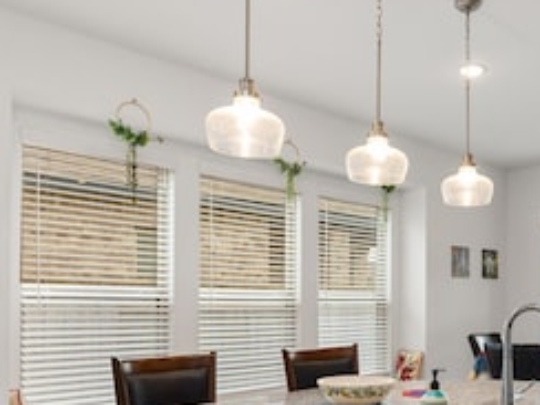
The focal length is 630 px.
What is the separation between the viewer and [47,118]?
12.8 ft

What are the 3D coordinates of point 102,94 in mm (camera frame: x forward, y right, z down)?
(3931, -854, -559)

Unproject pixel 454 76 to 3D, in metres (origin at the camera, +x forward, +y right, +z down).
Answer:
(4.05, 1.19, -0.80)

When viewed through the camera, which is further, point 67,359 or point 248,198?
point 248,198

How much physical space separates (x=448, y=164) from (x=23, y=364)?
12.8 feet

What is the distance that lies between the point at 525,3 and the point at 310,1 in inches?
40.3

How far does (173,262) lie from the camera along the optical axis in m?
4.20

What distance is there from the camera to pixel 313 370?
3117mm

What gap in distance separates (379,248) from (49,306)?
8.98ft

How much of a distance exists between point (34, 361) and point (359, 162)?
2.20 m

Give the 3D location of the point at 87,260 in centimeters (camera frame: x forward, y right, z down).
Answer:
(393, -99, 35)

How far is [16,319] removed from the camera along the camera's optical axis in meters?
3.68

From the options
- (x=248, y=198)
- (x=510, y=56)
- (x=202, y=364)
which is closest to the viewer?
(x=202, y=364)

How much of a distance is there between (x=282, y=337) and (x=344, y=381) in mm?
2393

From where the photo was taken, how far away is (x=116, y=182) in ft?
13.4

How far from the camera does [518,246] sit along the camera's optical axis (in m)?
6.32

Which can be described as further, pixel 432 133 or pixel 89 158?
pixel 432 133

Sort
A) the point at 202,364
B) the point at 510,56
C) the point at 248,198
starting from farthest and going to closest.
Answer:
the point at 248,198, the point at 510,56, the point at 202,364

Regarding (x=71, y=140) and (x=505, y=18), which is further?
(x=71, y=140)

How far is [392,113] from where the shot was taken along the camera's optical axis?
196 inches

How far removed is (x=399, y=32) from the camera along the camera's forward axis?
3.46 metres

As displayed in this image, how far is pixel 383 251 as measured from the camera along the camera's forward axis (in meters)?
5.53

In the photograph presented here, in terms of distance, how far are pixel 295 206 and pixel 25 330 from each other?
202 cm
